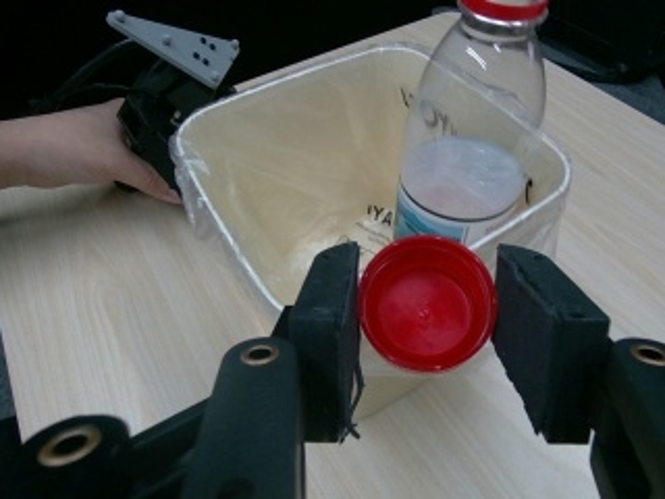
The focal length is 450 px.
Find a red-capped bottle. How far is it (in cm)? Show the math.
Pixel: (466, 177)
Endpoints: (409, 112), (539, 127)
Apparent span = √((539 - 409)² + (127 - 112)²) = 131 px
True span ≈ 5.6 cm
Distance from the camera = focal length · true span / apparent span = 450 · 5.6 / 131 = 19.2 cm
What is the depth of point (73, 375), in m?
0.302
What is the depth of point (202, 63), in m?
0.308
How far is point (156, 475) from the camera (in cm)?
6.1
